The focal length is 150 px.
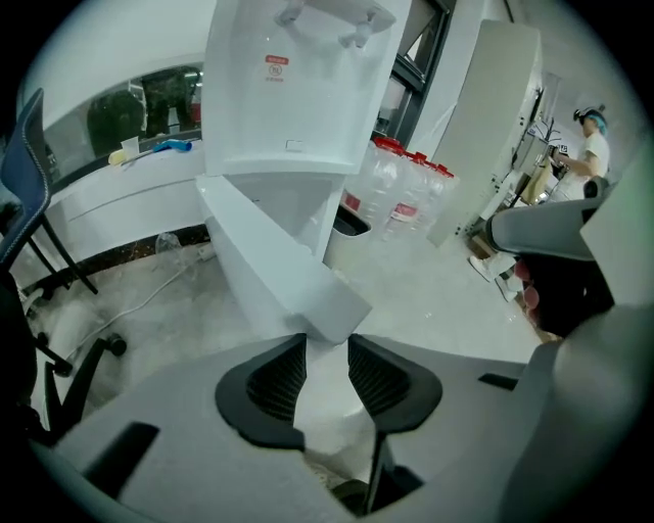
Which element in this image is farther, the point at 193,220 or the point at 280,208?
the point at 193,220

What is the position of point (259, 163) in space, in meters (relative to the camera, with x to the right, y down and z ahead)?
(-0.104, -0.144, 0.204)

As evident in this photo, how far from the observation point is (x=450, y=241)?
46.65 inches

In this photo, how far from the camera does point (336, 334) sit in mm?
101

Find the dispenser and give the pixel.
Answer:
(297, 93)

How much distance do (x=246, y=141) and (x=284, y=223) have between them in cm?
26.1

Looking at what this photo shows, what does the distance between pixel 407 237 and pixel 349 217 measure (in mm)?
543

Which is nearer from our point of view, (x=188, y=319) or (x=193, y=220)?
(x=188, y=319)

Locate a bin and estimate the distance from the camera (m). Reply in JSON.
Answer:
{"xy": [353, 224], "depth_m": 0.642}

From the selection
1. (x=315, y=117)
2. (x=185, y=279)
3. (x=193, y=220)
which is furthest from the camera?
(x=193, y=220)

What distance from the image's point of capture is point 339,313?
10.6cm

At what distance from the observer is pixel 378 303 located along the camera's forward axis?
57.6 centimetres

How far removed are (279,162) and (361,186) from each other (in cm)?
44.0

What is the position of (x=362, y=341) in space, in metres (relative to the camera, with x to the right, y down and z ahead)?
(0.023, 0.056, 0.094)

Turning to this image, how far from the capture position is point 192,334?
0.342m

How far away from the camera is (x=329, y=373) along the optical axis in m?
0.377

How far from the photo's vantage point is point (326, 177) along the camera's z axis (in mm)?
329

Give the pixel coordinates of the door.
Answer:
(277, 271)

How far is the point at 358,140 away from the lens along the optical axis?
261 millimetres

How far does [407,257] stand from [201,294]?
97.3 centimetres
